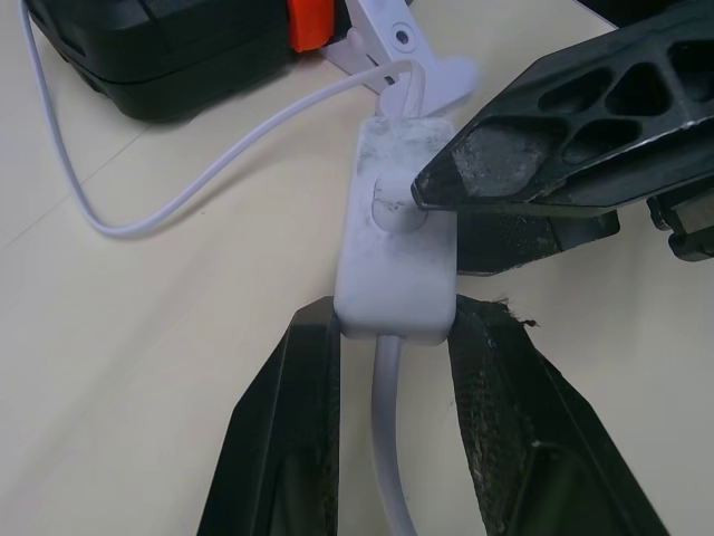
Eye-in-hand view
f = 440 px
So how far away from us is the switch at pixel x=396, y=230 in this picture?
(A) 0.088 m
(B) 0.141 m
A
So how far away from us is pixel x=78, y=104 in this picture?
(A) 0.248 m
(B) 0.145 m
A
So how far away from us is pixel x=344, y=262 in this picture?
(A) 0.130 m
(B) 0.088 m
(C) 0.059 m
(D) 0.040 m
B
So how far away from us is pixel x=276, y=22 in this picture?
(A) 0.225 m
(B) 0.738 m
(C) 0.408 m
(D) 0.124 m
A
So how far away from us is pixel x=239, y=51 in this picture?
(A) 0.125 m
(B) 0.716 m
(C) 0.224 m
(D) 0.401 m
C
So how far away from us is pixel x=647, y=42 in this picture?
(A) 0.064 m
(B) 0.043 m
A
